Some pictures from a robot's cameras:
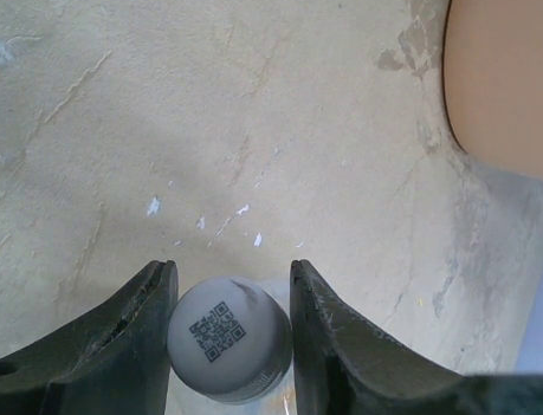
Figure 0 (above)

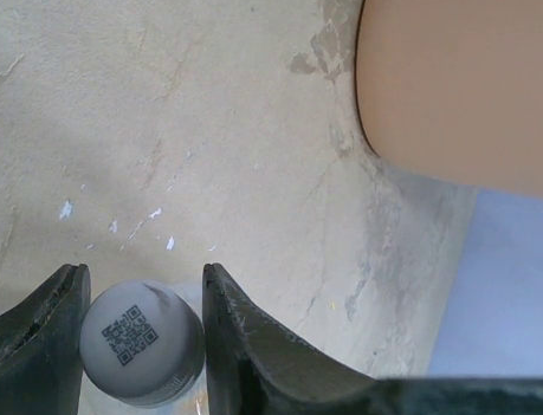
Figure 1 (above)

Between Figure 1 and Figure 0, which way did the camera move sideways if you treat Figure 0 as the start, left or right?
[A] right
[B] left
A
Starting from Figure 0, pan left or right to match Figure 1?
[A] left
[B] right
B
